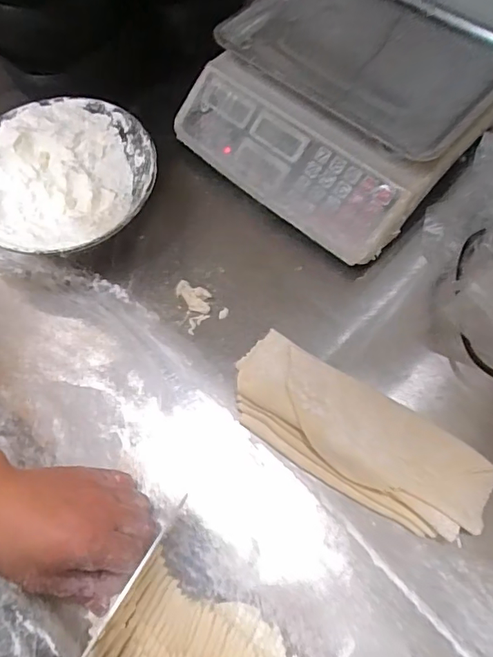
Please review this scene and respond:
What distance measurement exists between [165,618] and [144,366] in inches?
8.43

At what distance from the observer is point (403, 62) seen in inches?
22.08

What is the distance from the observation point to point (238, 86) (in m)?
0.532

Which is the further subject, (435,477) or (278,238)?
(278,238)

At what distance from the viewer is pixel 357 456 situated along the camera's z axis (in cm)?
42.1

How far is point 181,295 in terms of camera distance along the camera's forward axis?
1.654ft

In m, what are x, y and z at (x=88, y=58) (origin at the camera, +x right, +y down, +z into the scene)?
(-0.191, -0.328, 0.573)

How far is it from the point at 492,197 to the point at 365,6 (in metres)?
0.268

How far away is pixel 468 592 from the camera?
0.404 m

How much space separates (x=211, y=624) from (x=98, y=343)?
0.267 meters

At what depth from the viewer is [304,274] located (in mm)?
531

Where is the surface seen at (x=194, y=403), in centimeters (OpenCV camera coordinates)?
(-5.0, 7.1, 46.7)

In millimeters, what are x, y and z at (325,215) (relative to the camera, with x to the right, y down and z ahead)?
(81, -117, 510)

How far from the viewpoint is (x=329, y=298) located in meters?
0.528

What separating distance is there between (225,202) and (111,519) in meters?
0.353

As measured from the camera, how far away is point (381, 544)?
1.371ft

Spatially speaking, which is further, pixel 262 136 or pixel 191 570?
pixel 262 136

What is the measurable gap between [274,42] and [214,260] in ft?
0.784

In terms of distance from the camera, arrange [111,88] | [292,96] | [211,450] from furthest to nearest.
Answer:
1. [111,88]
2. [292,96]
3. [211,450]

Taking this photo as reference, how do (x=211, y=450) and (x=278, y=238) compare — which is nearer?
(x=211, y=450)

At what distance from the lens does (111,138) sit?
0.519 metres

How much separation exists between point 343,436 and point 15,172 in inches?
16.46

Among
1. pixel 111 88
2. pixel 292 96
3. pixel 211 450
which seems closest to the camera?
pixel 211 450
